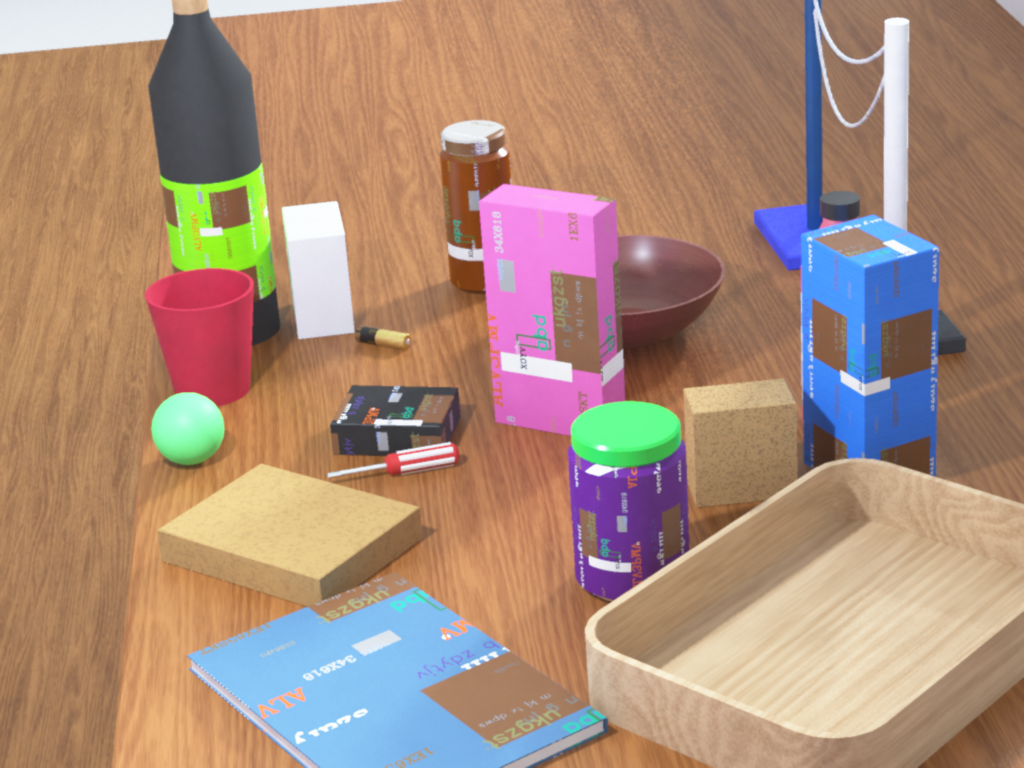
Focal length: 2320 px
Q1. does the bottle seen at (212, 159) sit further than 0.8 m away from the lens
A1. Yes

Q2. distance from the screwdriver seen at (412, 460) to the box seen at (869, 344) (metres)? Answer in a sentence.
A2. The estimated distance from the box seen at (869, 344) to the screwdriver seen at (412, 460) is 0.37 m.

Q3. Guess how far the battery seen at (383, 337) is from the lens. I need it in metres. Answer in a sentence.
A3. The camera sees the battery seen at (383, 337) at a depth of 2.01 m.

